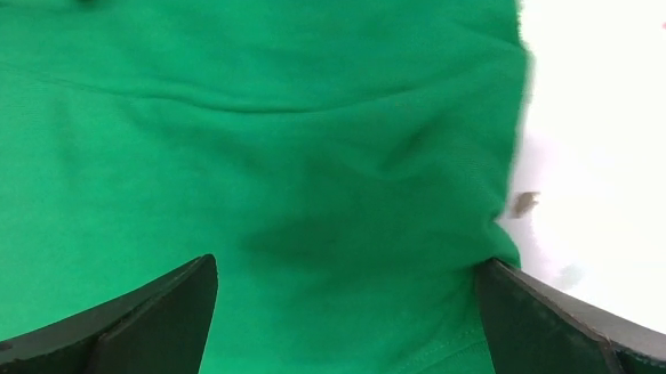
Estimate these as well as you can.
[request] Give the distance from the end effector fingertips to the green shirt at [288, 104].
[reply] About 2.2 in
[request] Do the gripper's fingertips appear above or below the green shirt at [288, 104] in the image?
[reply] Below
